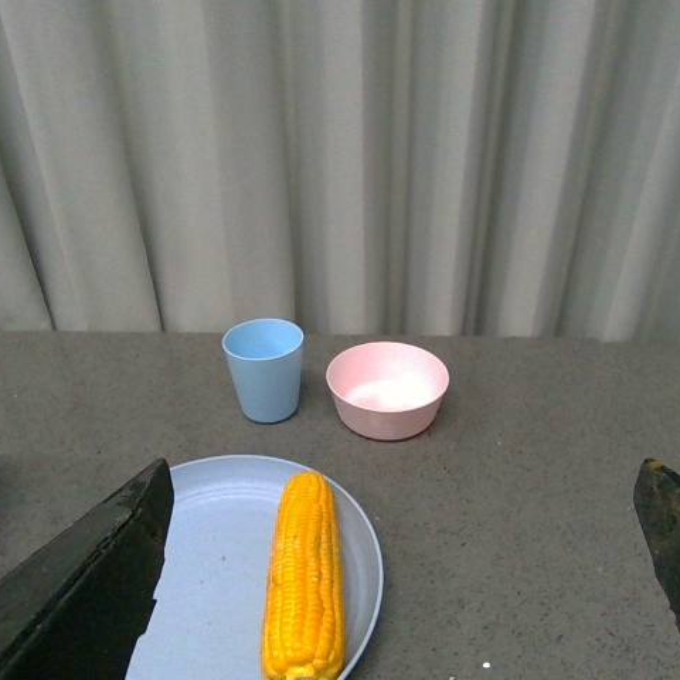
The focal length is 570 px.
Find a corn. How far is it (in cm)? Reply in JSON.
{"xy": [305, 574], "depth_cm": 34.6}
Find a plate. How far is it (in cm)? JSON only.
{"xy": [211, 568], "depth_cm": 40.6}
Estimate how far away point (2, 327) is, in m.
0.723
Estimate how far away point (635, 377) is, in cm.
62.3
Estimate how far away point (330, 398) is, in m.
0.590
